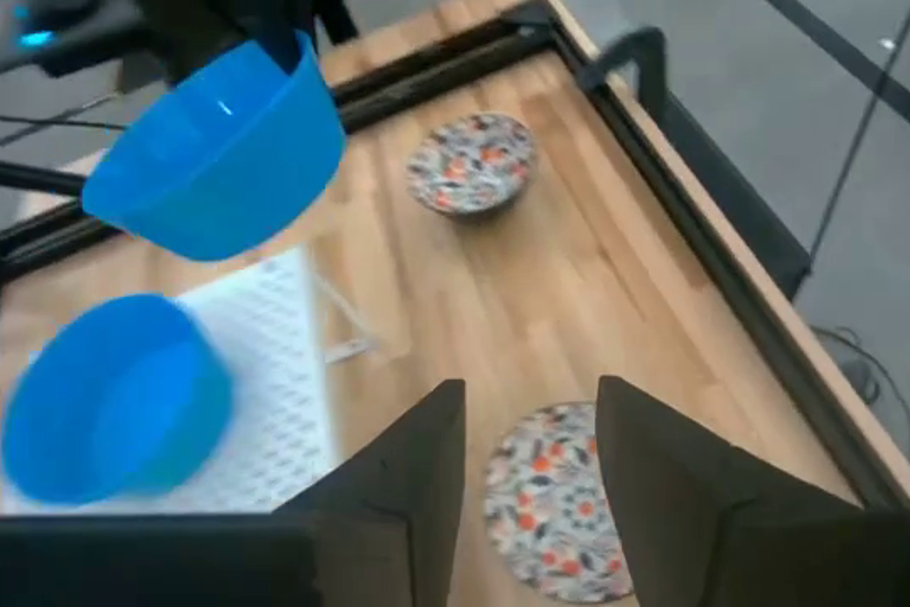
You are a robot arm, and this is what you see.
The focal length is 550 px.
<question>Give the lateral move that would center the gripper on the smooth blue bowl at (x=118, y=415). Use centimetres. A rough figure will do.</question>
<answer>left: 23 cm</answer>
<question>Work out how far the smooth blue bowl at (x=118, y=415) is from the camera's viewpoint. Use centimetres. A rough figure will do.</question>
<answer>33 cm</answer>
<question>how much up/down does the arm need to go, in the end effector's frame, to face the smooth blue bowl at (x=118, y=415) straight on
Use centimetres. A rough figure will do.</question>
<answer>down: 12 cm</answer>
